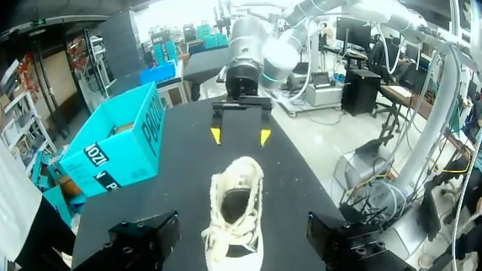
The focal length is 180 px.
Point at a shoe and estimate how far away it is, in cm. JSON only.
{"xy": [232, 237], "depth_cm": 23.7}
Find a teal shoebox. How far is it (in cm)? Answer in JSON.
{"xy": [113, 153], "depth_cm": 34.7}
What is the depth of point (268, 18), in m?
1.678
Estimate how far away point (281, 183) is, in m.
0.393
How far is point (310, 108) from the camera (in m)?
1.937
